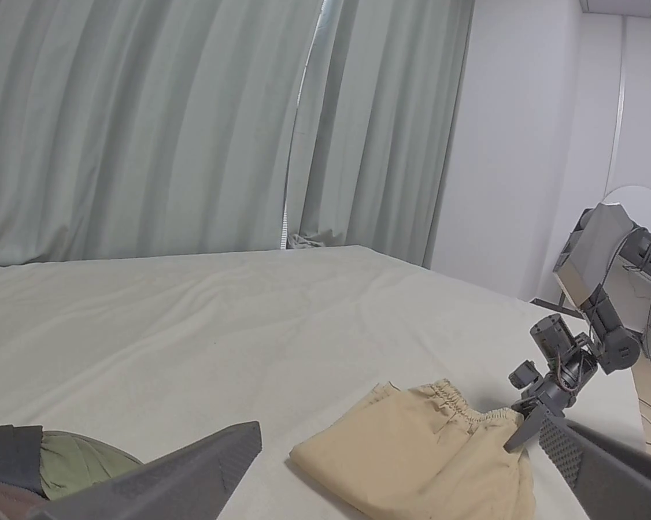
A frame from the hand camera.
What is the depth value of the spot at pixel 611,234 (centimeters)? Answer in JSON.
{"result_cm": 28.5}
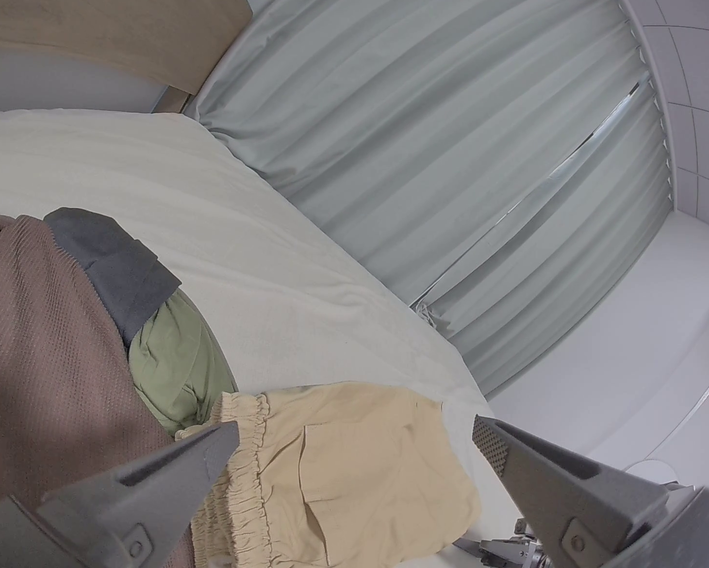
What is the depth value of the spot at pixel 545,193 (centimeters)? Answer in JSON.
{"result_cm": 114.7}
